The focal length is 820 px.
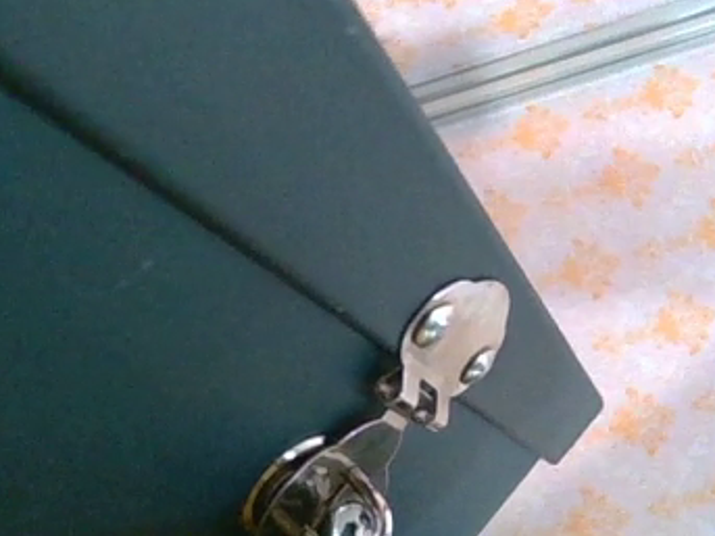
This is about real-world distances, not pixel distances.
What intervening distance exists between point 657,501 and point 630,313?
0.160 metres

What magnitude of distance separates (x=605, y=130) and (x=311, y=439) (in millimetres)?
737

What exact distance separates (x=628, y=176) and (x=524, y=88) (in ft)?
0.420

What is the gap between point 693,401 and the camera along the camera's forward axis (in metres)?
0.680

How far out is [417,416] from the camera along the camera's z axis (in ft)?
0.353

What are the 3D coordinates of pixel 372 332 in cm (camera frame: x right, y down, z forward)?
(0.2, 0.7, 9.3)

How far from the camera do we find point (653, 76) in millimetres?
783

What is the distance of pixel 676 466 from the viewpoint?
26.14 inches

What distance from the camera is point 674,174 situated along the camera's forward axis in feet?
2.455

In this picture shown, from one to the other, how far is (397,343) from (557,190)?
0.697 metres

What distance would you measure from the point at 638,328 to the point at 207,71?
70.0cm

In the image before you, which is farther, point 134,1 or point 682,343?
point 682,343

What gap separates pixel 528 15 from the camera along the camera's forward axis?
0.743 metres

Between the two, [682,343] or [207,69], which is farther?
[682,343]

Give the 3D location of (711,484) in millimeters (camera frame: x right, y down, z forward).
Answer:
(287, 176, 654)

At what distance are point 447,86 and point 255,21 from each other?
0.751 m

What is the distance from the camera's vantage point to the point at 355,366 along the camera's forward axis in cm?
9.4

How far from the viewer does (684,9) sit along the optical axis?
30.14 inches

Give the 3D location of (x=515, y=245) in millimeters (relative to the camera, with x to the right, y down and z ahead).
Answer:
(145, -20, 756)

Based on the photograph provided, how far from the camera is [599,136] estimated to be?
77.4cm
